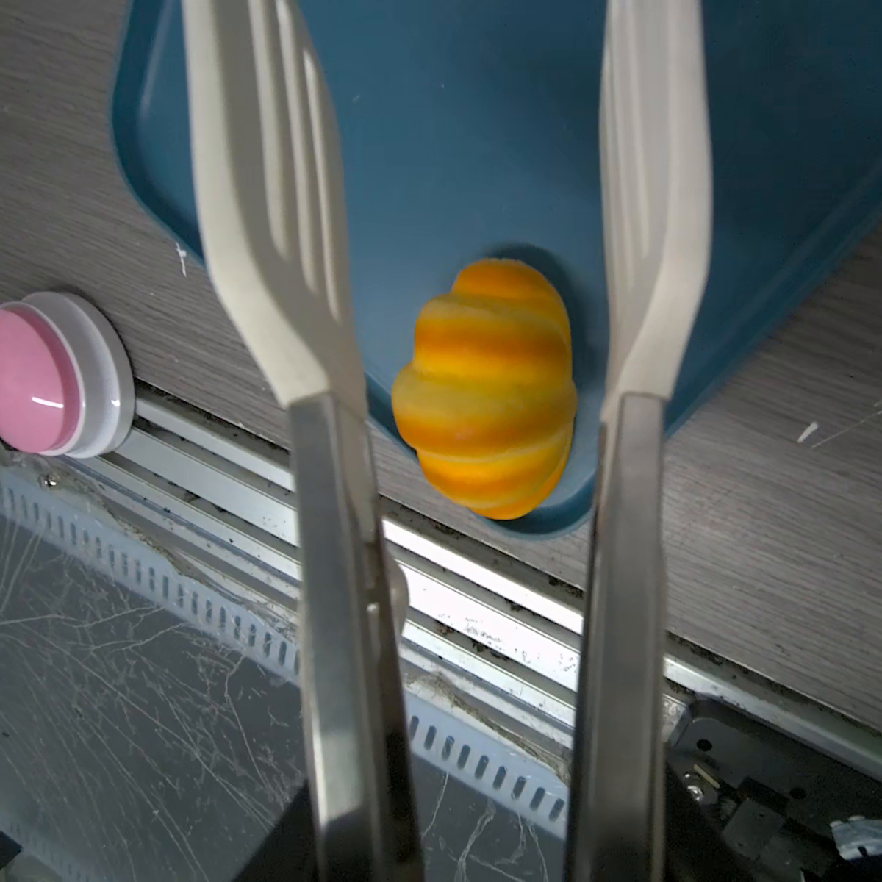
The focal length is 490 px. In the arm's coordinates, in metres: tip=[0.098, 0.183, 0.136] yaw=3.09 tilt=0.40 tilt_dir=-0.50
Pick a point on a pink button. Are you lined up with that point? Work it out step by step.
Pink button: at (23, 381)
Where the gripper would land: (594, 490)
Offset right in the image ≈ -0.280 m
Offset up in the image ≈ 0.032 m
Image right, in the arm's axes = (cos(yaw), sin(yaw)) = (cos(3.09), sin(3.09)) = (-0.999, 0.052)
Image up, in the arm's axes = (-sin(yaw), cos(yaw)) = (-0.052, -0.999)
Move = offset right × image right + offset up × image up = -0.280 × (-0.999, 0.052) + 0.032 × (-0.052, -0.999) = (0.278, -0.047) m
Goal = tip + move = (0.098, 0.183) + (0.278, -0.047) = (0.376, 0.136) m
Distance to move = √(0.278² + (-0.047)²) = 0.282 m
Lined up (within 0.02 m)? 0.282 ≥ 0.02, so no
